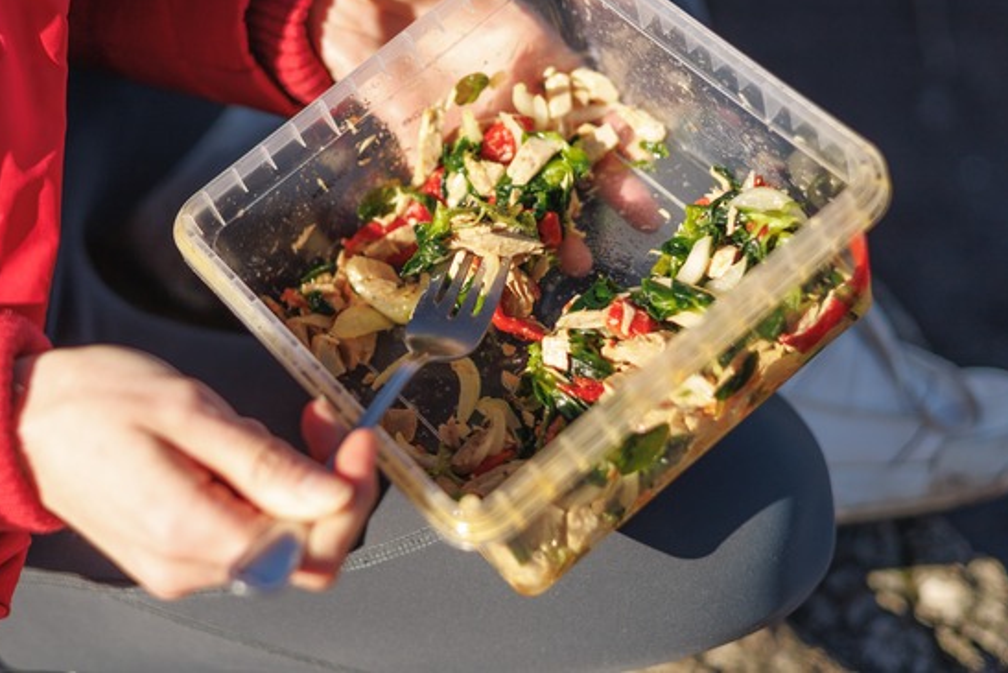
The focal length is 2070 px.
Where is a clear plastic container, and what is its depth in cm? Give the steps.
Location: (701, 139)
Endpoints: (175, 227), (861, 238)
Apparent span = √((861 - 175)² + (238 - 227)²) = 686 px
True span ≈ 23.3 cm
Depth = focal length × true span / apparent span = 2070 × 23.3 / 686 = 70.3 cm
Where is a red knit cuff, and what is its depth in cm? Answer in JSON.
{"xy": [0, 423], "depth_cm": 60.4}
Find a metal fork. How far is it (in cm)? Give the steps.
Location: (426, 345)
Endpoints: (242, 592), (492, 257)
Apparent span = √((492 - 242)² + (592 - 257)²) = 418 px
True span ≈ 13.6 cm
Depth = focal length × true span / apparent span = 2070 × 13.6 / 418 = 67.3 cm
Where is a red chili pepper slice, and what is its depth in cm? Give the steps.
Location: (833, 303)
Endpoints: (800, 351), (868, 253)
Apparent span = √((868 - 800)² + (351 - 253)²) = 119 px
True span ≈ 3.9 cm
Depth = focal length × true span / apparent span = 2070 × 3.9 / 119 = 67.8 cm
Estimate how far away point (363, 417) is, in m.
0.624
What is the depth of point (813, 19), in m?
1.128
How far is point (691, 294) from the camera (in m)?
0.671
